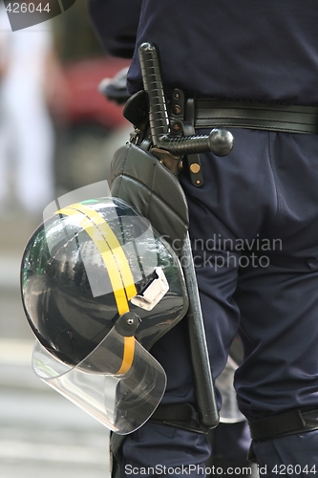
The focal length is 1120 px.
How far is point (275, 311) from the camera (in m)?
1.86
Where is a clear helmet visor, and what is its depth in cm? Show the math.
Position in the image: (108, 381)
Edges: (32, 362), (162, 395)
Size in pixels = √((162 - 32)² + (395 - 362)²) = 134 px
Actual size ≈ 21.1 cm
Depth = focal length · actual size / size in pixels = 1120 · 21.1 / 134 = 176.4 cm
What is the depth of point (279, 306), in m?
1.86
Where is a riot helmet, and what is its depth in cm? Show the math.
Position in the image: (101, 309)
Edges: (90, 200), (116, 431)
Size in pixels = √((116 - 90)² + (431 - 200)²) = 232 px
Actual size ≈ 35.8 cm
Depth = focal length · actual size / size in pixels = 1120 · 35.8 / 232 = 172.8 cm
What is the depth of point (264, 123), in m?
1.80
